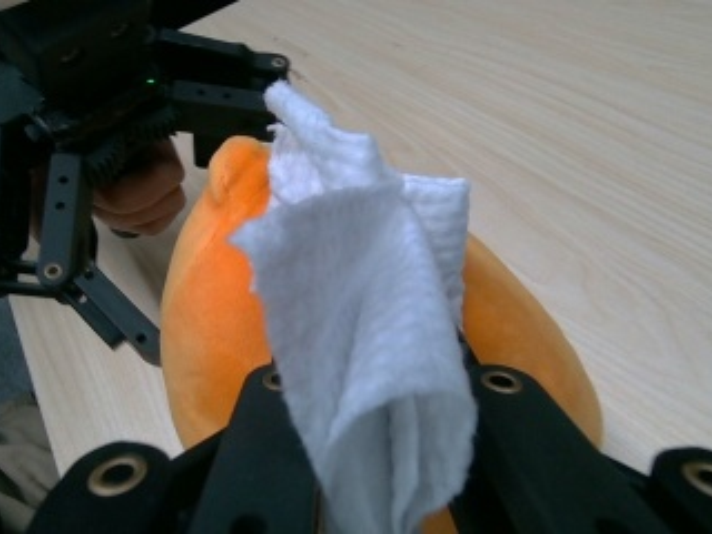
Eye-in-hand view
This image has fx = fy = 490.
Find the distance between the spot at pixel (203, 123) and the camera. Depth: 19.1 cm.
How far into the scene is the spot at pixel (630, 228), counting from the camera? The camera is 25.2 cm from the spot at pixel (630, 228).
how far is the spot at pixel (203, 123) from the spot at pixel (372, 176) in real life About 13.2 cm, straight-line.
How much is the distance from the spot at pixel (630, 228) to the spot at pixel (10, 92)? Looks like 27.9 cm.
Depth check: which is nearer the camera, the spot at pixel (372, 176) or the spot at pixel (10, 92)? The spot at pixel (372, 176) is closer.
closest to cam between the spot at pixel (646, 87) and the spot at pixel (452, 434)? The nearer one is the spot at pixel (452, 434).
